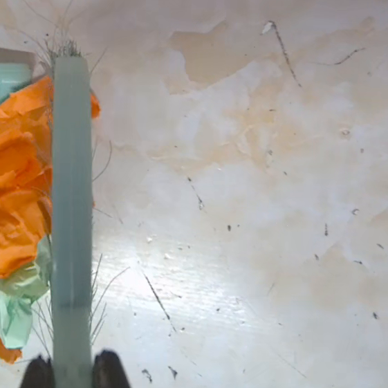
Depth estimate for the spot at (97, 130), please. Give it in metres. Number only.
0.237
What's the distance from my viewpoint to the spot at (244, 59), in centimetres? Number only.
24.5
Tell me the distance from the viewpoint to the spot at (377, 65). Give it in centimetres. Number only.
26.1
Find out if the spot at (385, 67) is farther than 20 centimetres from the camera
Yes
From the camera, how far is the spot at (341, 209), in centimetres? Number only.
27.5
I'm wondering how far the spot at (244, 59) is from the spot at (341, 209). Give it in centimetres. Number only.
9.0
